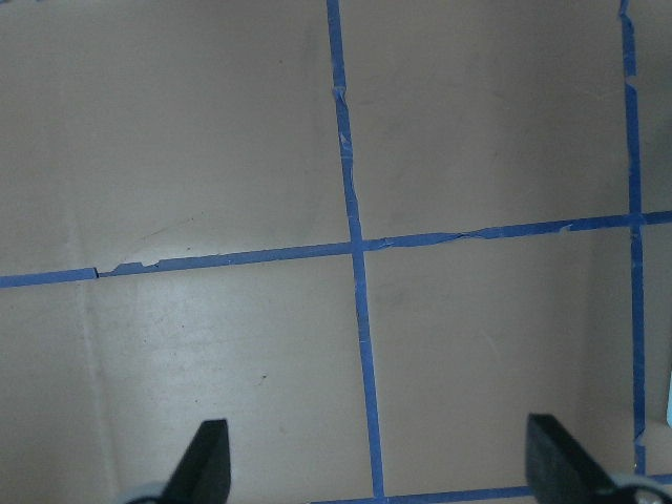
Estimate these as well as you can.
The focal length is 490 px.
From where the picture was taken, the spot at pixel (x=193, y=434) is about 44.8 cm away.
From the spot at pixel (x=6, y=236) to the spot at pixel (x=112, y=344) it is 13.3 cm.
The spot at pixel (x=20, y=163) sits 42.0 cm from the camera.
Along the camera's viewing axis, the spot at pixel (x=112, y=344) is 43.9 cm out.
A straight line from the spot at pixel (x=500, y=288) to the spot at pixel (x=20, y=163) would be 43.1 cm long.
